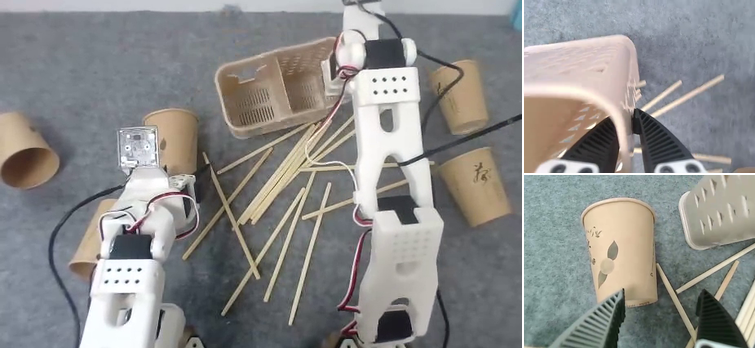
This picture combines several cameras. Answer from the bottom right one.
the paper cup at (x=618, y=248) depth (from camera) - 15.4 cm
pixel (x=720, y=253) camera distance - 21.3 cm
viewer distance to pixel (x=581, y=346) - 8.4 cm
pixel (x=661, y=313) z-depth - 19.6 cm
pixel (x=677, y=228) depth estimate - 22.2 cm
pixel (x=726, y=337) camera range - 8.7 cm
